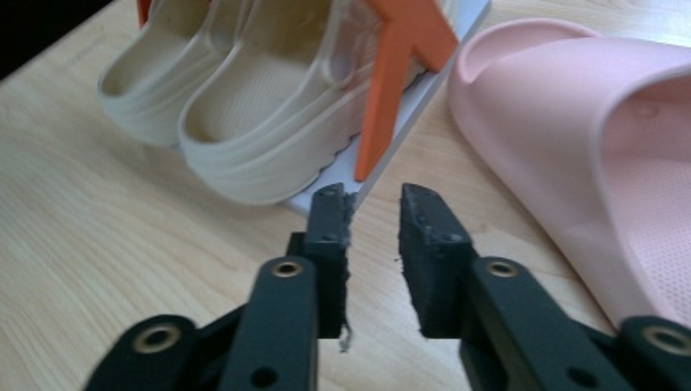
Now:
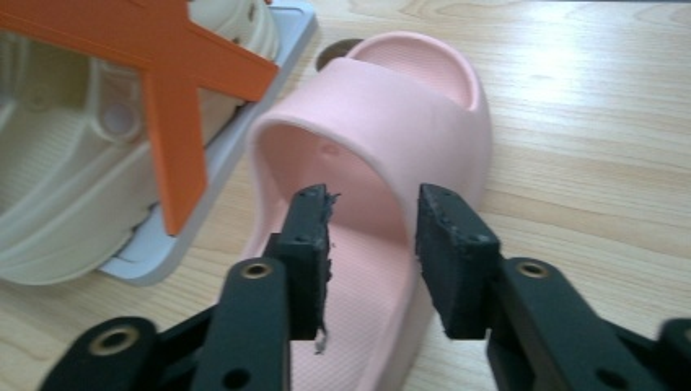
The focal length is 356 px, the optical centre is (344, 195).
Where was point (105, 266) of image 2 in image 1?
[293, 198]
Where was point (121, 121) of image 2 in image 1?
[342, 68]
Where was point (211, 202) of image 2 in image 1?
[387, 159]
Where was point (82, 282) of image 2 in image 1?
[264, 211]
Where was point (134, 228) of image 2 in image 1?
[321, 170]
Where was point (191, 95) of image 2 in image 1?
[406, 52]
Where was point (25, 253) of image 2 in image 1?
[250, 171]
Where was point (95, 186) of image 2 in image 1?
[310, 123]
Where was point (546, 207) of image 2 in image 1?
out of view
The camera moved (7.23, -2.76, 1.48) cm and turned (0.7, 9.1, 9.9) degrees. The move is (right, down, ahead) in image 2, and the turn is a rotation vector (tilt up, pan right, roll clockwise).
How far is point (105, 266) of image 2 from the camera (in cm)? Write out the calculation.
In image 1: (293, 198)
Lens distortion: small
With the camera's turn undone = (293, 198) rotated by (-0.7, -9.1, -9.9) degrees = (235, 217)
Shift in x = 235 - 105 = 130 px
Pixels from centre = 235 - 344 = -109 px
Depth = (focal length · move right - pixels from centre · move ahead) / shift = (356 · 7.23 - (-109) · 1.48) / 130 = (2573.88 - (-161.32)) / 130 = 2735.2 / 130 = 21.0 cm
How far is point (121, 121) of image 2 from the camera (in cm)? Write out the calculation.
In image 1: (342, 68)
Lens distortion: small
With the camera's turn undone = (342, 68) rotated by (-0.7, -9.1, -9.9) degrees = (263, 78)
Shift in x = 263 - 121 = 142 px
Pixels from centre = 263 - 344 = -81 px
Depth = (focal length · move right - pixels from centre · move ahead) / shift = (356 · 7.23 - (-81) · 1.48) / 142 = (2573.88 - (-119.88)) / 142 = 2693.76 / 142 = 19.0 cm
